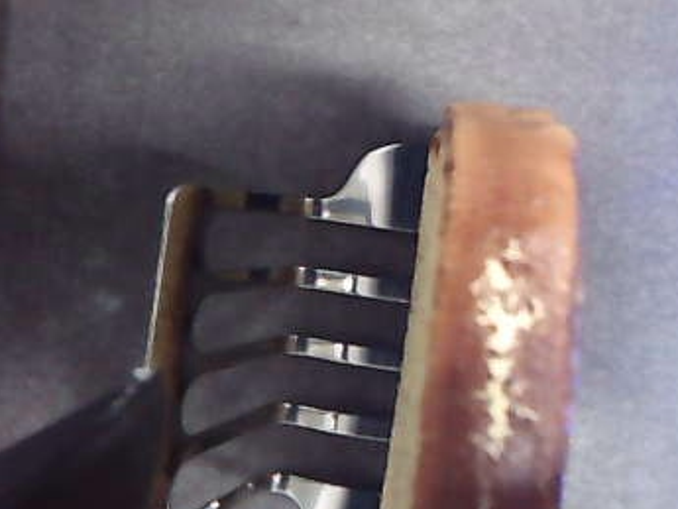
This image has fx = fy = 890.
### What side-to-side motion aligns the claw with the rack near (278, 356), in cm?
left: 5.3

### in the cam frame, jaws up or down toward the crust near (496, 372)
up

### What left-right shift would put the TCP in line with the crust near (496, 372), in cm?
right: 0.3

### Where along the depth axis is the rack near (278, 356), counting from the camera, in cm?
24.6

